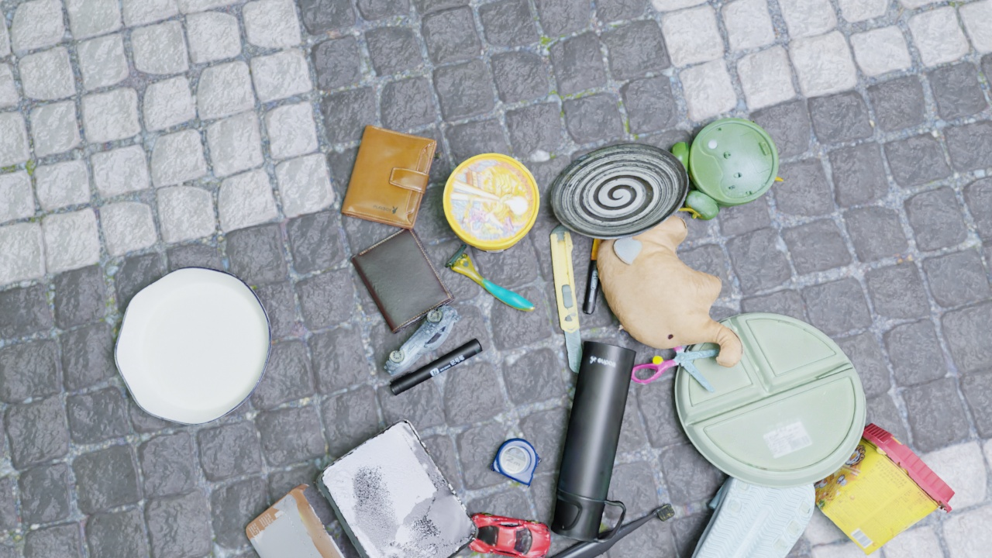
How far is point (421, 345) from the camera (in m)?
0.915
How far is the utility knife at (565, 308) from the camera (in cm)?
95.9
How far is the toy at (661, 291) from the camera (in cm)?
91.1
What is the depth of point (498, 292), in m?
0.940
